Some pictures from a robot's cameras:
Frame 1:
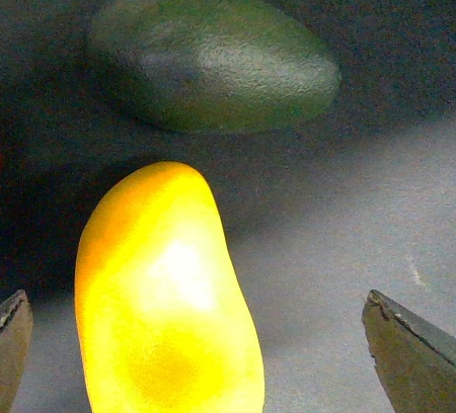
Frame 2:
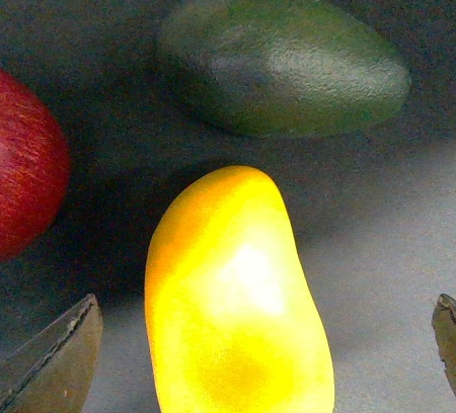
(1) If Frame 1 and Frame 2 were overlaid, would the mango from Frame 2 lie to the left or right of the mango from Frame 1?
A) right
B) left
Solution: A
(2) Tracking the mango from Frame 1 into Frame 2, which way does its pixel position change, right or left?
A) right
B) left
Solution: A
